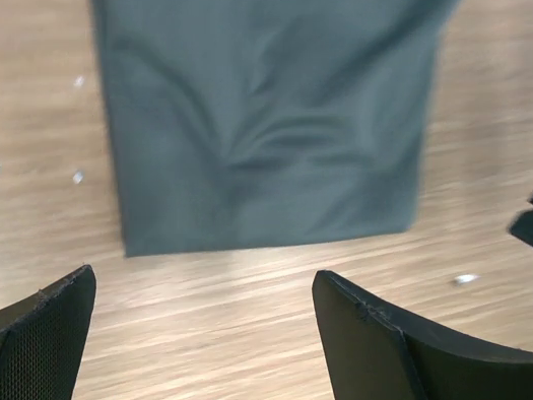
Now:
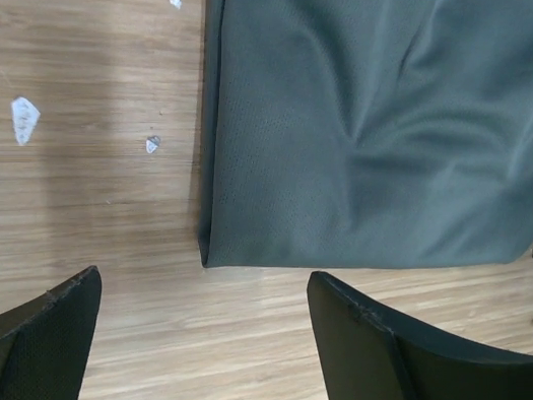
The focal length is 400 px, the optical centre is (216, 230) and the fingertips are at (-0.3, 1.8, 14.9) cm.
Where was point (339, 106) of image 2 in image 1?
[205, 131]
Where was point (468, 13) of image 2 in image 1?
[288, 50]
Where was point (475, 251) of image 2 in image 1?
[362, 224]
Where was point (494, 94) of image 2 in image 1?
[324, 102]
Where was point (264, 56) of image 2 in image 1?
[142, 106]
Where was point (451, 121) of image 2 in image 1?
[294, 127]
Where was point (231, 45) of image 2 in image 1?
[115, 105]
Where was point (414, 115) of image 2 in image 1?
[263, 128]
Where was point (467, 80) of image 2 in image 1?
[298, 96]
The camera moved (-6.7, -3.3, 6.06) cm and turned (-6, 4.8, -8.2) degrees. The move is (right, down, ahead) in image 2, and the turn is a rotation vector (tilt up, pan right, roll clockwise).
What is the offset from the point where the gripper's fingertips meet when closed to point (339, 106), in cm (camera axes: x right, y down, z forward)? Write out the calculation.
In image 1: (205, 131)
Lens distortion: small
Corrected for the turn = (205, 131) rotated by (6, -4.8, 8.2) degrees = (188, 82)
Disparity in x = 188 - 339 = -151 px
Pixels from centre = 188 - 216 = -28 px
Depth = (focal length * move right - pixels from centre * move ahead) / disparity = (400 * (-6.7) - (-28) * 6.06) / (-151) = (-2680 - (-169.68)) / (-151) = -2510.32 / (-151) = 16.6 cm
Right of the camera = (x - centre x) * depth / focal length = (339 - 216) * 16.6 / 400 = 5.1 cm
Down from the camera = (y - centre y) * depth / focal length = (106 - 230) * 16.6 / 400 = -5.1 cm
From the fingertips = (right, down, depth) - fingertips = (5.1, -5.1, 16.6) - (-0.3, 1.8, 14.9) = (5.4, -6.9, 1.7) cm
Is that point where the fingertips would close? no
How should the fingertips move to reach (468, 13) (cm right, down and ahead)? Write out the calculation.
In image 1: (288, 50)
Lens distortion: small
Corrected for the turn = (288, 50) rotated by (6, -4.8, 8.2) degrees = (286, 11)
Disparity in x = 286 - 468 = -182 px
Pixels from centre = 286 - 216 = 70 px
Depth = (focal length * move right - pixels from centre * move ahead) / disparity = (400 * (-6.7) - 70 * 6.06) / (-182) = (-2680 - 424.2) / (-182) = -3104.2 / (-182) = 17.1 cm
Right of the camera ~ 11.0 cm
Down from the camera ~ -9.5 cm
From the fingertips = (right, down, depth) - fingertips = (11.0, -9.5, 17.1) - (-0.3, 1.8, 14.9) = (11.3, -11.3, 2.2) cm
Is that point where the fingertips would close? no
